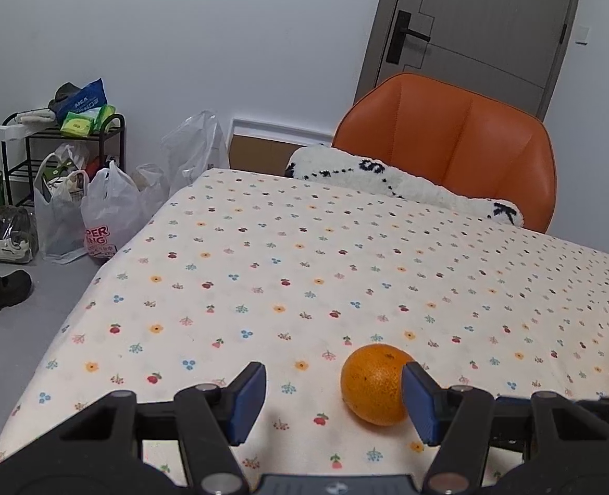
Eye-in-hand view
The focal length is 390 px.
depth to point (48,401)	0.153 m
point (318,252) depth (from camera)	0.323 m
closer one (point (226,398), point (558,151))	point (226,398)
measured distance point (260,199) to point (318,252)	0.108 m
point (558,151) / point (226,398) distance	1.751 m
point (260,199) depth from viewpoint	0.397 m
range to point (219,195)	0.391 m
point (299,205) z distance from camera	0.402 m
